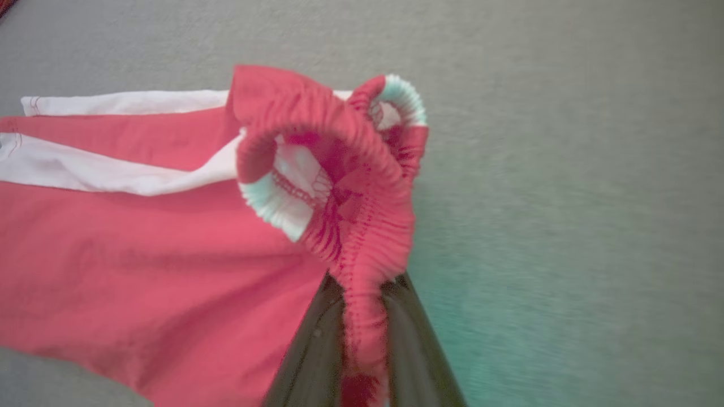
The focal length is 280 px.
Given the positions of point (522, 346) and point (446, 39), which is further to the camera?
point (446, 39)

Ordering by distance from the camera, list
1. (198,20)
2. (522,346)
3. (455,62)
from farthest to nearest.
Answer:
(198,20), (455,62), (522,346)

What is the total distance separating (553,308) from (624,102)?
0.390 ft

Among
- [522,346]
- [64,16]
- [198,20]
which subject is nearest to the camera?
[522,346]

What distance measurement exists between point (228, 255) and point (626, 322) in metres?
0.19

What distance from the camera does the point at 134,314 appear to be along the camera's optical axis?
0.14 meters

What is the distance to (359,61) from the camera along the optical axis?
17.3cm

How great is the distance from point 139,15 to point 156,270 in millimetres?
236

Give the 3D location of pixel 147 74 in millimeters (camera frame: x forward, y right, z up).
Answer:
(202, -162, 114)

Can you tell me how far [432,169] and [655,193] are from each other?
0.359ft

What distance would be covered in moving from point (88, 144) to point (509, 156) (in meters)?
0.26

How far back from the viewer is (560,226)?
0.13m

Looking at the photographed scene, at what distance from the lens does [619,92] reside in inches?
5.73

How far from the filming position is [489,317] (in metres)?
0.13

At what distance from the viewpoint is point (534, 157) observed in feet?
0.47

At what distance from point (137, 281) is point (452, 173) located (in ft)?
0.58

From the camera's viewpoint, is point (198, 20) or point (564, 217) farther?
point (198, 20)

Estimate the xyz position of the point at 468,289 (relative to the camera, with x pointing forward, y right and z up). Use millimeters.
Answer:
(133, 51, -30)

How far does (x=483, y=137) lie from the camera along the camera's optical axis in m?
0.15

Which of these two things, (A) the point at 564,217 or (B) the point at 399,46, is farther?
(B) the point at 399,46

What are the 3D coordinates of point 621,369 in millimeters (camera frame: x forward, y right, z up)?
(118, 115, -64)

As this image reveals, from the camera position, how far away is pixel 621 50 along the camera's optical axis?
0.500 feet

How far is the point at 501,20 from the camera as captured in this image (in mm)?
169
